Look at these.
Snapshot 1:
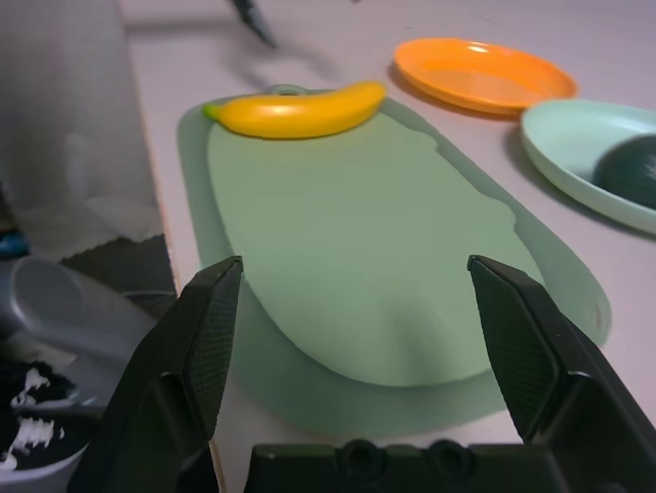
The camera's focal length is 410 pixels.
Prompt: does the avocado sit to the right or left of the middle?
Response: right

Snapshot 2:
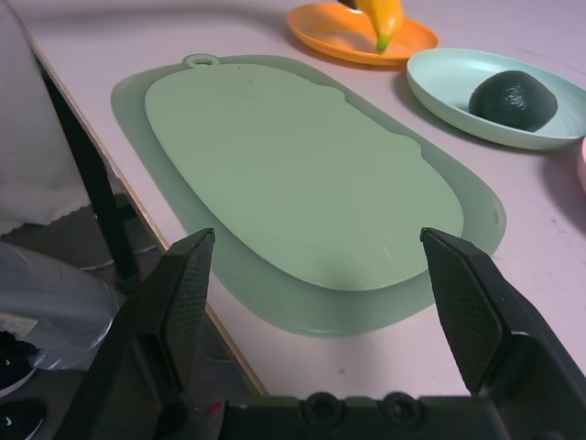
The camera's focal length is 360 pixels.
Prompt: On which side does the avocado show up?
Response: right

